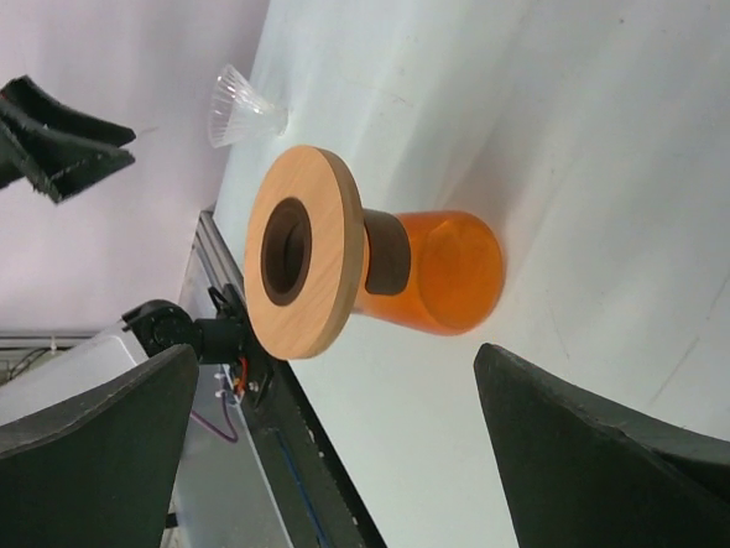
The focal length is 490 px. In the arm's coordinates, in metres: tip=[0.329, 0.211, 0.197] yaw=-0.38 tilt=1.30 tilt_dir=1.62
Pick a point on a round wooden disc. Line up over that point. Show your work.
Round wooden disc: pixel (300, 316)
Where the gripper would land: (631, 366)
Error right in the image ≈ -0.098 m
Error up in the image ≈ 0.028 m
Image right, in the arm's axes = (cos(yaw), sin(yaw)) = (cos(-0.38), sin(-0.38)) = (0.929, -0.371)
Image up, in the arm's axes = (-sin(yaw), cos(yaw)) = (0.371, 0.929)
Move = error right * image right + error up * image up = -0.098 * (0.929, -0.371) + 0.028 * (0.371, 0.929) = (-0.081, 0.062) m
Target = tip + move = (0.329, 0.211) + (-0.081, 0.062) = (0.248, 0.273) m
Distance to move = sqrt((-0.081)^2 + 0.062^2) = 0.102 m
Already lined up (within 0.02 m)? 0.102 >= 0.02, so no
